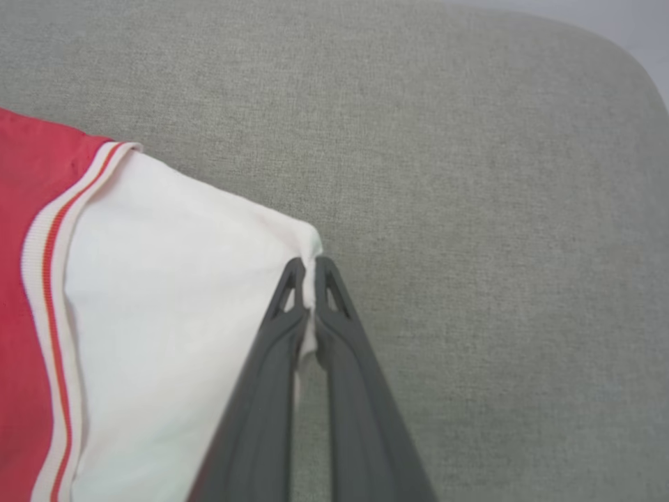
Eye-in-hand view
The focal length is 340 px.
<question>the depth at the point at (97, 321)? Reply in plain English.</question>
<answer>5.4 in, roughly.</answer>
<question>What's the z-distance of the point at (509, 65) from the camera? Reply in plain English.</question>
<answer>It's about 9.4 in away.</answer>
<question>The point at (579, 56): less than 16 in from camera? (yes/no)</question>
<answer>yes</answer>
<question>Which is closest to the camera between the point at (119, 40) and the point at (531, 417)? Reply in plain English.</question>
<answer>The point at (531, 417) sits closer.</answer>
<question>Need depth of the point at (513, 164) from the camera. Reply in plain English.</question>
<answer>Maybe 8.3 in.</answer>
